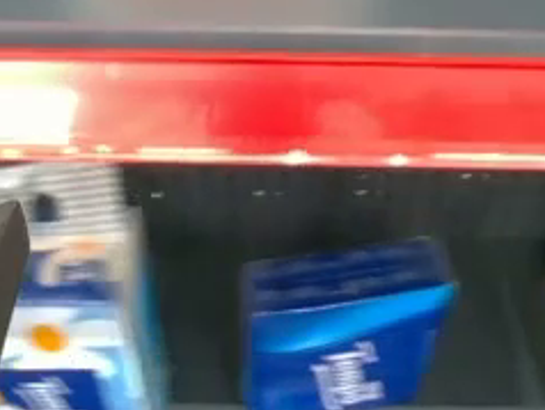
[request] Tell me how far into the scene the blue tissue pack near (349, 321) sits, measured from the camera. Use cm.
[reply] 54.3
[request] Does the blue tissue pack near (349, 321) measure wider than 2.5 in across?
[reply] Yes.
